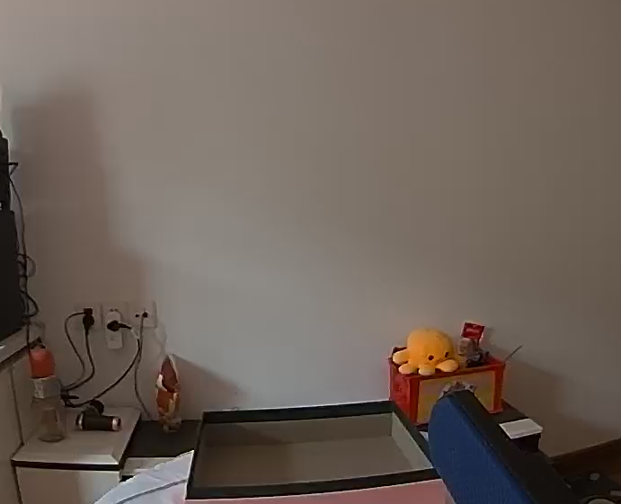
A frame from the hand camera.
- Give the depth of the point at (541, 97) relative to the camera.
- Around 1.81 meters.
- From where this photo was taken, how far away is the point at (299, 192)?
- Around 1.69 meters.
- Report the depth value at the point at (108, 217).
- Around 1.60 meters.
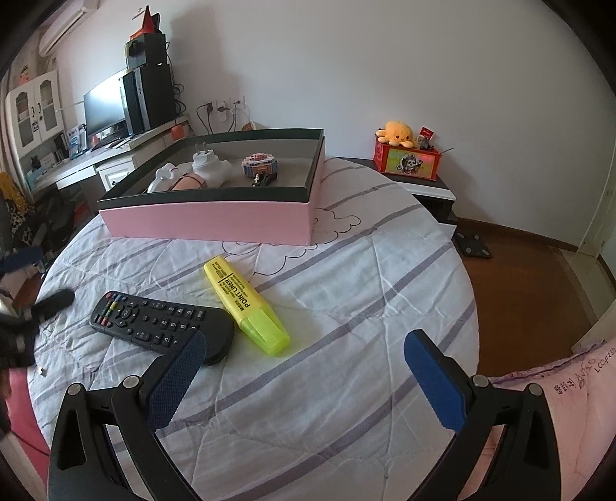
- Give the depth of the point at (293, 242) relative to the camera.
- Around 0.22 meters.
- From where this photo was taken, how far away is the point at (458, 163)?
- Around 1.13 meters.
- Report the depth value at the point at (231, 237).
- Around 0.23 meters.
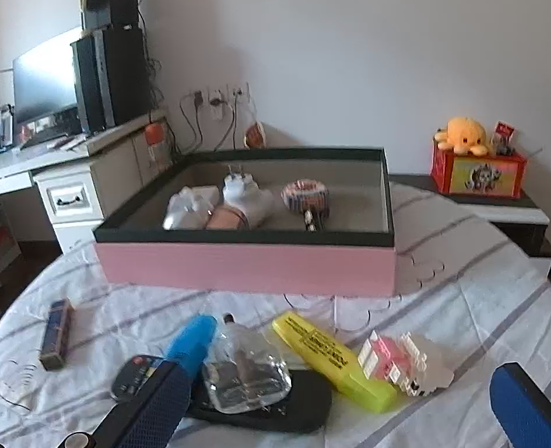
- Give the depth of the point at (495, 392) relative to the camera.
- Around 0.09 meters.
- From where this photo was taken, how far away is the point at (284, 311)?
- Around 0.27 meters.
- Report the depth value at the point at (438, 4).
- Around 1.05 meters.
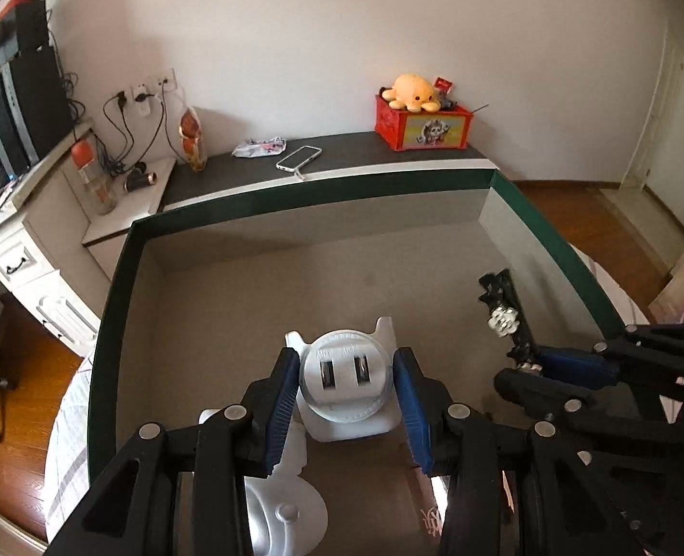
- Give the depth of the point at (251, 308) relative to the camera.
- Around 0.18 meters.
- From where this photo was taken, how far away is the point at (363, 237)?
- Around 0.22 meters.
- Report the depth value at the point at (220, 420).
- Around 0.07 meters.
